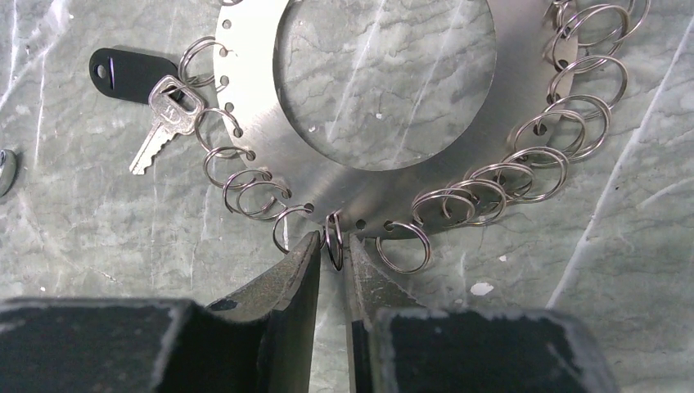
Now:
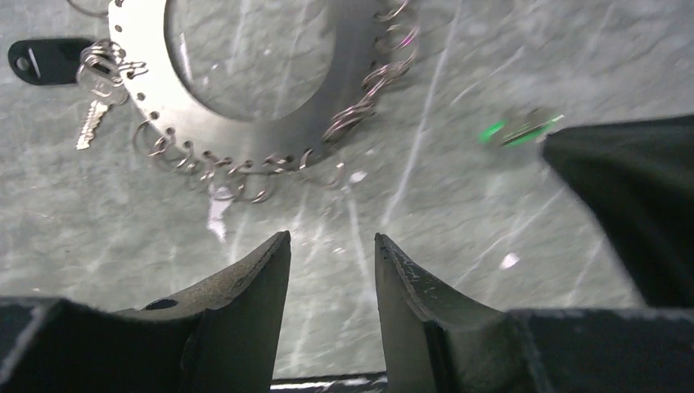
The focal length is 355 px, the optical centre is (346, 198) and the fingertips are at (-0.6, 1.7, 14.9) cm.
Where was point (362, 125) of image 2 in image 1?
[496, 222]
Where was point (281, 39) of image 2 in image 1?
[398, 102]
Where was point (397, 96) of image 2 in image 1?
[554, 187]
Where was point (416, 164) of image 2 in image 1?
[573, 284]
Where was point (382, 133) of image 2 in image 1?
[525, 235]
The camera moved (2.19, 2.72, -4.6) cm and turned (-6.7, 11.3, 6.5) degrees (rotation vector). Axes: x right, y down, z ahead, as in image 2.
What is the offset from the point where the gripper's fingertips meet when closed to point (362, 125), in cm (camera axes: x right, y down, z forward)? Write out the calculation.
Match in image 1: (496, 222)
Lens distortion: small
Corrected for the turn = (496, 222) rotated by (6.7, -11.3, -6.5) degrees = (418, 168)
Disparity in x = 418 - 362 = 56 px
Pixels from centre = 418 - 346 = 72 px
Depth = (focal length * move right - pixels from centre * move ahead) / disparity = (355 * 2.19 - 72 * (-4.6)) / 56 = (777.45 - (-331.2)) / 56 = 1108.65 / 56 = 19.8 cm
Right of the camera = (x - centre x) * depth / focal length = (362 - 346) * 19.8 / 355 = 0.9 cm
Down from the camera = (y - centre y) * depth / focal length = (125 - 198) * 19.8 / 355 = -4.1 cm
Offset = (right, down, depth) - fingertips = (0.9, -4.1, 19.8) - (-0.6, 1.7, 14.9) = (1.5, -5.8, 4.9) cm
Between the fingers? no
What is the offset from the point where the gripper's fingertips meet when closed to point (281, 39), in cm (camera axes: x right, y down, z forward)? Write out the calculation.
Match in image 1: (398, 102)
Lens distortion: small
Corrected for the turn = (398, 102) rotated by (6.7, -11.3, -6.5) degrees = (314, 55)
Disparity in x = 314 - 281 = 33 px
Pixels from centre = 314 - 346 = -32 px
Depth = (focal length * move right - pixels from centre * move ahead) / disparity = (355 * 2.19 - (-32) * (-4.6)) / 33 = (777.45 - 147.2) / 33 = 630.25 / 33 = 19.1 cm
Right of the camera = (x - centre x) * depth / focal length = (281 - 346) * 19.1 / 355 = -3.5 cm
Down from the camera = (y - centre y) * depth / focal length = (39 - 198) * 19.1 / 355 = -8.6 cm
Offset = (right, down, depth) - fingertips = (-3.5, -8.6, 19.1) - (-0.6, 1.7, 14.9) = (-2.9, -10.3, 4.2) cm
Between the fingers? no
